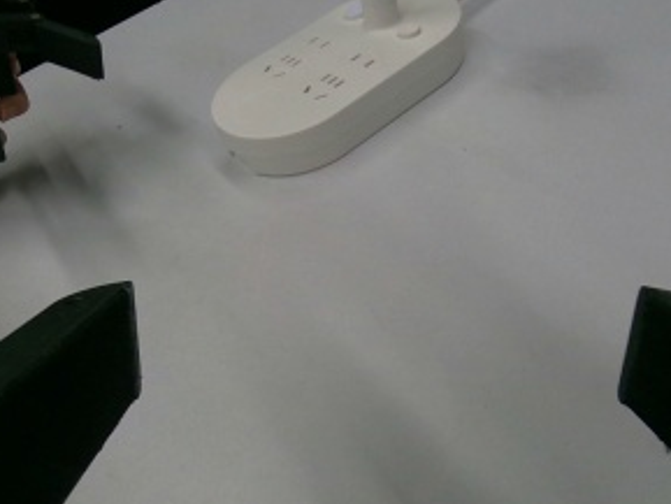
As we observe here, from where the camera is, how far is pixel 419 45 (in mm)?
305

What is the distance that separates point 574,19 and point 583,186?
0.16 meters

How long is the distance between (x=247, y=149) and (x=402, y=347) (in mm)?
150

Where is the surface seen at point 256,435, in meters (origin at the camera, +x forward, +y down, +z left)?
(0.206, 0.076, 0.033)

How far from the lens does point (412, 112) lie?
0.32 metres

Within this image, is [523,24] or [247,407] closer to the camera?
[247,407]

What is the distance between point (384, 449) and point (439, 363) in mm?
42

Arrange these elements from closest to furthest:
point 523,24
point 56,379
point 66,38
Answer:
1. point 56,379
2. point 66,38
3. point 523,24

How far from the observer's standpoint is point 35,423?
0.07 meters

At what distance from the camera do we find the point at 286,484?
191 millimetres

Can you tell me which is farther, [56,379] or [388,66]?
[388,66]

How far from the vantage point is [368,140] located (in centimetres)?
30.9

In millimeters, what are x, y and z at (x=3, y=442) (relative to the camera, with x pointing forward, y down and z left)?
(60, 23, 40)

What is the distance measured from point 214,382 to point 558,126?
223mm

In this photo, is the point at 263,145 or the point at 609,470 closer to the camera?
the point at 609,470

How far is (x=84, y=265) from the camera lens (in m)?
0.30

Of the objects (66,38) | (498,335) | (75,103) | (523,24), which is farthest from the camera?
(75,103)

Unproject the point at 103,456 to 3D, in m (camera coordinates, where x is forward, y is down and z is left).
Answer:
(0.216, 0.089, 0.101)

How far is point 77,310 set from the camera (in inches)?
3.15

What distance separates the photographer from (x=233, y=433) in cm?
20.9

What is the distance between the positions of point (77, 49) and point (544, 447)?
32.5 centimetres

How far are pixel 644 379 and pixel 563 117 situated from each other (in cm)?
22.8

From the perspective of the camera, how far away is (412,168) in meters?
0.28
